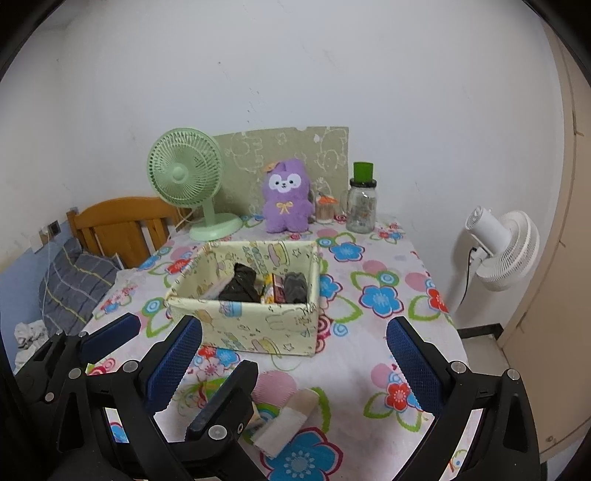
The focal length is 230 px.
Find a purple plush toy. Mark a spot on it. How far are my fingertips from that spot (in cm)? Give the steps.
Where the fingertips would meet: pixel (295, 316), depth ≈ 12.9 cm
Purple plush toy: pixel (286, 196), depth ≈ 59.8 cm
Forward = object depth - fingertip depth = 59.8 - 12.9 = 46.9 cm
Right of the fingertips ≈ -2.1 cm
Down from the fingertips ≈ -18.9 cm
Total distance = √(forward² + right² + down²) = √(46.9² + (-2.1)² + (-18.9)²) = 50.6 cm
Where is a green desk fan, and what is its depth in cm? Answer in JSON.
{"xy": [188, 177], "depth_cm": 48.7}
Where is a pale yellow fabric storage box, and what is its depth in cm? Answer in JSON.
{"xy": [255, 325], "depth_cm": 25.8}
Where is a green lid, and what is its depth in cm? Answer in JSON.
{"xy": [363, 172], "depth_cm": 52.2}
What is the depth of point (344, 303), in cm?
37.2
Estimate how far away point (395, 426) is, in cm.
18.4
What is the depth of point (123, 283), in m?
0.45
